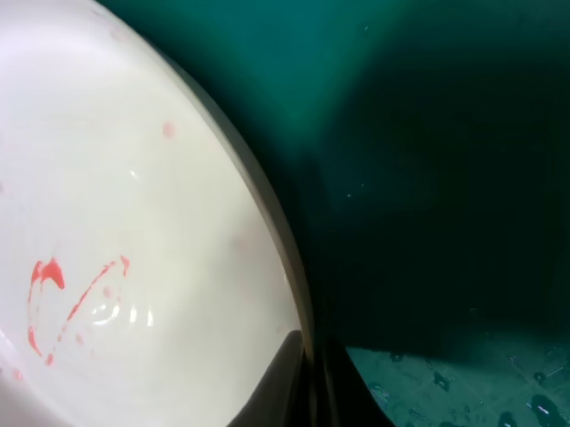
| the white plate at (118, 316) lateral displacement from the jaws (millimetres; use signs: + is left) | +60 |
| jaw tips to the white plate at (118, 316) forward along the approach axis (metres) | 0.023 |
